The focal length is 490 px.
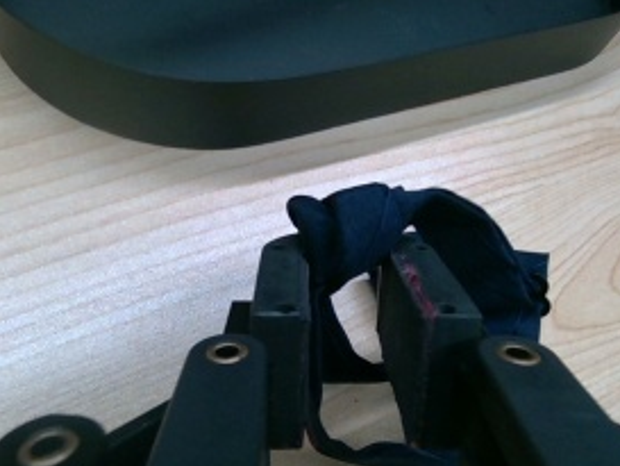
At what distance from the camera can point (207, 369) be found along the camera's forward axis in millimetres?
66

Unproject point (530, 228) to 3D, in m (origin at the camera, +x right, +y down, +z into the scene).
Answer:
(0.077, -0.001, 0.174)

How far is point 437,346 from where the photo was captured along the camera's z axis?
75 mm

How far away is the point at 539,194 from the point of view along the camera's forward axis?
0.183m

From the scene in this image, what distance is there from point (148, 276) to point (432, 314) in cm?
8.7

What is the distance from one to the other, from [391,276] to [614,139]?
0.165 metres

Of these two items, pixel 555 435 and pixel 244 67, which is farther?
pixel 244 67

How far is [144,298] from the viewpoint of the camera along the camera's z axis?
0.431 feet

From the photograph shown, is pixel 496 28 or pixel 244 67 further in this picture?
pixel 496 28

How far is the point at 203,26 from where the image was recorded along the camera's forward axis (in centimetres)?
18.8

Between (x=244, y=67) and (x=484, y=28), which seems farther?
(x=484, y=28)

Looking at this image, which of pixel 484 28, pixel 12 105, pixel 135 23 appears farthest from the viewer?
pixel 484 28

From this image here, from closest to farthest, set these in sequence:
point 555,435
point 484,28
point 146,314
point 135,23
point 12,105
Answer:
point 555,435, point 146,314, point 12,105, point 135,23, point 484,28

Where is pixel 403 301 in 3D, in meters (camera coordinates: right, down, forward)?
(0.016, 0.012, 0.086)

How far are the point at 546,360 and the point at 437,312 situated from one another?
1.6cm

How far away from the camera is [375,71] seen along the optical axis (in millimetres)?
158

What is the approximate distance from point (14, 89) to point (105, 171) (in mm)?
44

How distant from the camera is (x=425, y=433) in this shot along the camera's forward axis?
0.078 m

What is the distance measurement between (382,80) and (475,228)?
0.071 meters

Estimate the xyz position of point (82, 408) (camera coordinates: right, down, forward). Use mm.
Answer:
(-54, 42, 114)

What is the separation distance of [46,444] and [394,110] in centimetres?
16.1

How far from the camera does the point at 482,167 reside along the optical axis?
0.184 meters

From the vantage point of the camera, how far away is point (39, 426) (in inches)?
2.25
